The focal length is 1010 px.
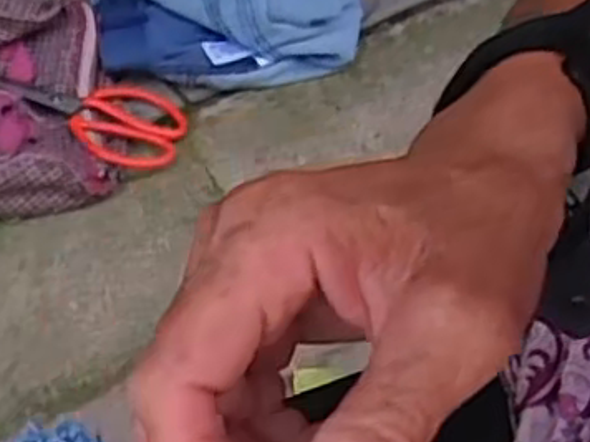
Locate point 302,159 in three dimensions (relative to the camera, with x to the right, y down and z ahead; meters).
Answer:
(0.006, -0.058, 0.951)

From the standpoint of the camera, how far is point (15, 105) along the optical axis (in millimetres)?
846

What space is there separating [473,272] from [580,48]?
0.360ft

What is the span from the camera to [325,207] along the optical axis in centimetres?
22.3

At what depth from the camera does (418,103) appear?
99.4cm

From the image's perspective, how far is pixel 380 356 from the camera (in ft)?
0.736

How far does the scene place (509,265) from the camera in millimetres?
234

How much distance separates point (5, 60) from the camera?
89.9cm

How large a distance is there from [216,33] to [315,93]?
11.1cm

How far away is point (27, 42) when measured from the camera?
35.61 inches

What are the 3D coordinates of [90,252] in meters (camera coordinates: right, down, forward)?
(-0.175, 0.027, 0.851)

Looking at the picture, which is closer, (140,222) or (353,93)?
(140,222)

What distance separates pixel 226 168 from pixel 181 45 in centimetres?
12.5

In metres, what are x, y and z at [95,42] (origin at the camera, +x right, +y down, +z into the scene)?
(-0.187, -0.167, 0.927)

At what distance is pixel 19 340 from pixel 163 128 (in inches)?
9.22

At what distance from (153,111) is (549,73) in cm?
66.1

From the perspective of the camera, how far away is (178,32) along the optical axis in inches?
36.99

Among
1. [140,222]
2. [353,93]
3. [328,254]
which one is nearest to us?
[328,254]

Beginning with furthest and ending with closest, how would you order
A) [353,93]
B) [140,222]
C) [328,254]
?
1. [353,93]
2. [140,222]
3. [328,254]

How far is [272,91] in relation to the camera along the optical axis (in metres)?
0.955

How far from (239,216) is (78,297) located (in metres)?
0.646
